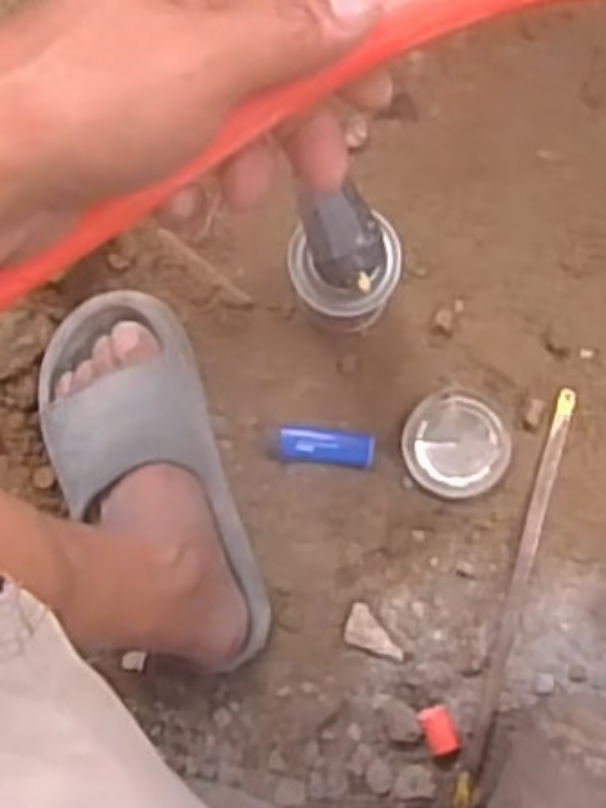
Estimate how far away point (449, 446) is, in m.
0.790
